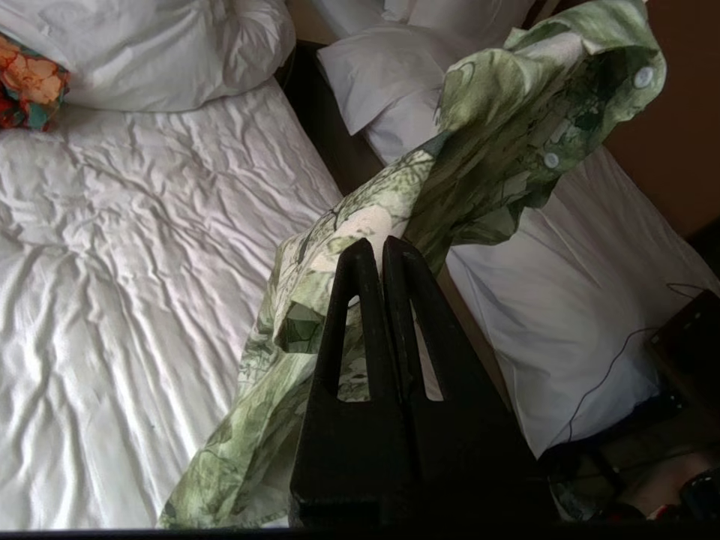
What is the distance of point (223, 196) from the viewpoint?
99.4cm

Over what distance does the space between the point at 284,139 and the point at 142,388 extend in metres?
0.741

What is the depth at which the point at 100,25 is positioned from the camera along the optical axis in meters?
0.881

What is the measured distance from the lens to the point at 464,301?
163.0cm

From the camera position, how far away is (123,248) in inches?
31.86

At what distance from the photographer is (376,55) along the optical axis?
1743mm

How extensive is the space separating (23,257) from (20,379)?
20.5 centimetres

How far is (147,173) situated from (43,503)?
2.003ft

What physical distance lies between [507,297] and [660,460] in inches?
25.75

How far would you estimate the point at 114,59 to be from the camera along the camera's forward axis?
0.918 metres

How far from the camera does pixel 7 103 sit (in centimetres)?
79.1

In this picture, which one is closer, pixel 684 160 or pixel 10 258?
pixel 10 258

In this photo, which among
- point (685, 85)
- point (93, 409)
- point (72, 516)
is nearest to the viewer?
point (72, 516)

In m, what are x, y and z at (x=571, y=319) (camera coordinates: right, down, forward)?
(0.600, 0.142, 1.398)

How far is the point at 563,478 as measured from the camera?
1.762m

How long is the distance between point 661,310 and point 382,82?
1158mm

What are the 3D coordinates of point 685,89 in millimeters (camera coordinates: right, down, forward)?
(1466, -815, 2251)

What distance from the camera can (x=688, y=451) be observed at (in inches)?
54.09

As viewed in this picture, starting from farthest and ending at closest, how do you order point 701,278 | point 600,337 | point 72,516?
point 701,278 → point 600,337 → point 72,516

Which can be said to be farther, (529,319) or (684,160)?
(684,160)

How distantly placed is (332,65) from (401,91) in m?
0.327

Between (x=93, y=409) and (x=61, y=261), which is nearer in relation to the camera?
(x=93, y=409)

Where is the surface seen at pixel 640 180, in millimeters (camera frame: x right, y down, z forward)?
(1380, -441, 2443)
